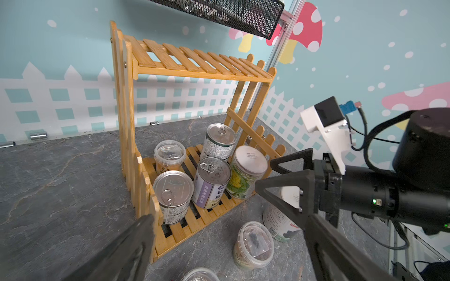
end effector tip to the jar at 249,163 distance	272 mm
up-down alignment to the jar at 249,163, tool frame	down 128 mm
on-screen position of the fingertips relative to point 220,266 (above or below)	above
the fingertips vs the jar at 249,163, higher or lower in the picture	lower
